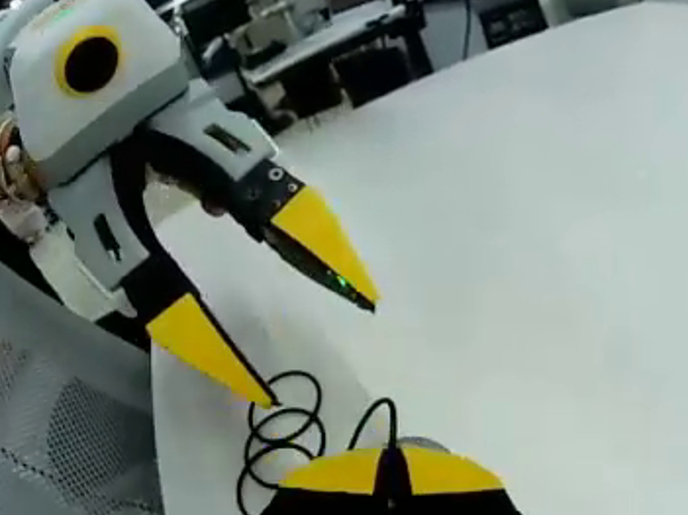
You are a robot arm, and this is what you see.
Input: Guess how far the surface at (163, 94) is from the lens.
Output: 15.8 cm
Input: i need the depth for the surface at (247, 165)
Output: 15.3 cm
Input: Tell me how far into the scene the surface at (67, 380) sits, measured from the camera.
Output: 23.7 cm
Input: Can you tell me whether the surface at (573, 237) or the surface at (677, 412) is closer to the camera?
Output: the surface at (677, 412)
